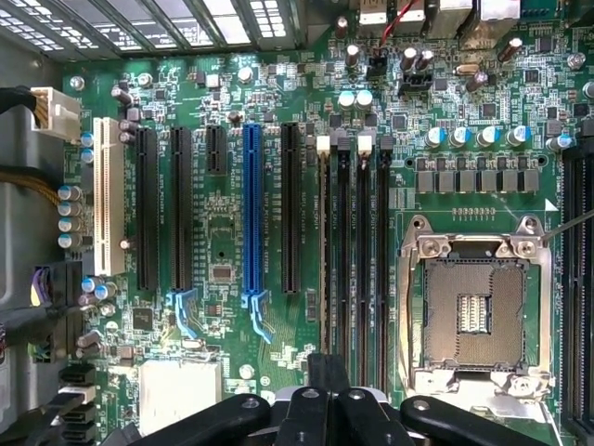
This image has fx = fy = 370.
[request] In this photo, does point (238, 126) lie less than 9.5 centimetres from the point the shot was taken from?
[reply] Nope.
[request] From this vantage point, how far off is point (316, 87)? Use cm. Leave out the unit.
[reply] 19.9
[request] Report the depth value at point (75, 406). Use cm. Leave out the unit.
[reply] 20.3
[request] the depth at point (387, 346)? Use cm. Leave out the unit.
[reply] 19.5
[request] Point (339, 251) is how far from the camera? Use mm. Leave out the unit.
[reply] 196
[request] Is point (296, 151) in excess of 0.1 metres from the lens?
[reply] Yep.
